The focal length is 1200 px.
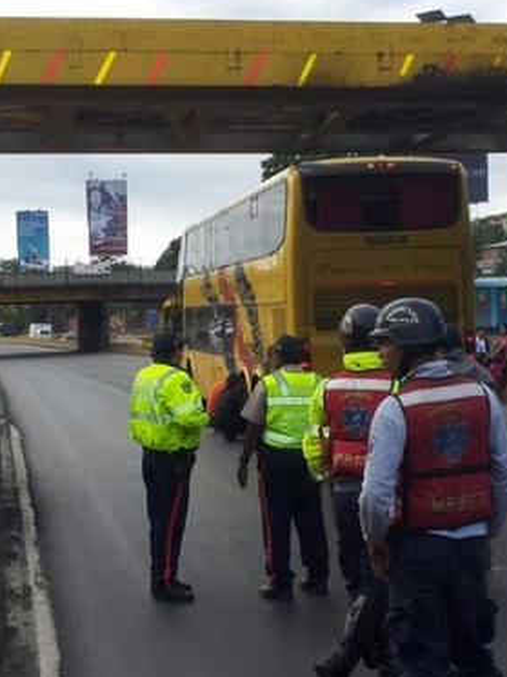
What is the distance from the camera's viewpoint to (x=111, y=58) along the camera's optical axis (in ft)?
33.0

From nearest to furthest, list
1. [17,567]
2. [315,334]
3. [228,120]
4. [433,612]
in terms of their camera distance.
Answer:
[433,612] → [17,567] → [228,120] → [315,334]

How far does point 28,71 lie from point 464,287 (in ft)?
21.4

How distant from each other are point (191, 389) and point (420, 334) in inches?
147

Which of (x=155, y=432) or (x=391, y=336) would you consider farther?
(x=155, y=432)

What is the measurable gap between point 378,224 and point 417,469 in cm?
1005

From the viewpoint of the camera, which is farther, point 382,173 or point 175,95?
point 382,173

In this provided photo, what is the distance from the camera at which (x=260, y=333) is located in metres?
16.0

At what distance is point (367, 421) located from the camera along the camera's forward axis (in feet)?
20.4

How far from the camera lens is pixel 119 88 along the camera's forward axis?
10.2 m

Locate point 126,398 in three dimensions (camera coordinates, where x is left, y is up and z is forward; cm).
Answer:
(327, -154, 3110)

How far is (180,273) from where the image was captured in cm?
2596

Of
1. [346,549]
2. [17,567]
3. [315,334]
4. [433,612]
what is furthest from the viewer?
[315,334]

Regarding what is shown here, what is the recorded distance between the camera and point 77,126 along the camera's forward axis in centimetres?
1209

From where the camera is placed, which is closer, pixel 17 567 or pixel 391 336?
pixel 391 336

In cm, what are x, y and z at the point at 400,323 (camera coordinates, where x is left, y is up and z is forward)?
(-56, 6, 454)

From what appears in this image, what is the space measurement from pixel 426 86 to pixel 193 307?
13318mm

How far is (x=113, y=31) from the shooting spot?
33.0 feet

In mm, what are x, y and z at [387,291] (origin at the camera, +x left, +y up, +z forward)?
(-1614, 568, 14359)

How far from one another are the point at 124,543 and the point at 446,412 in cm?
630

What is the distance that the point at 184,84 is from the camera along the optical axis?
10133mm

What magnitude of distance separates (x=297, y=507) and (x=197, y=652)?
1.34 meters

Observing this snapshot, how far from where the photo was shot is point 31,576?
9166 mm
